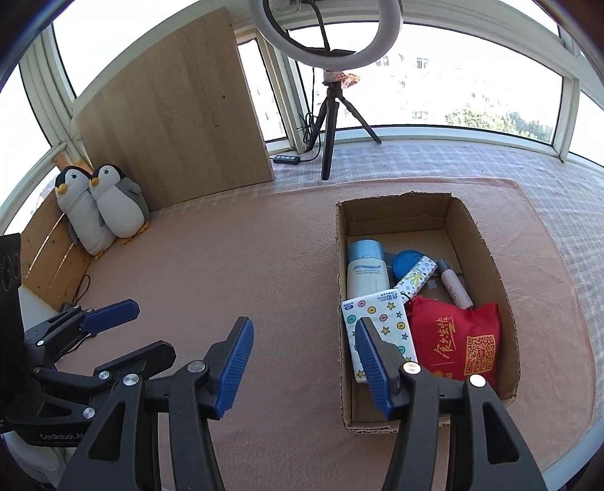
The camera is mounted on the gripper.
Estimate the distance from the camera to the spot at [358, 114]. Give it in centimeters.
40.3
Can you estimate how far the spot at [246, 330] is from the spot at [349, 171] (centimeters)?
41.1
Between the spot at [311, 266] and the spot at [276, 188], how far is it (centimeters)?
21.5
How far off is the spot at [349, 171] from whoever took this picture (centimeters)?
43.5
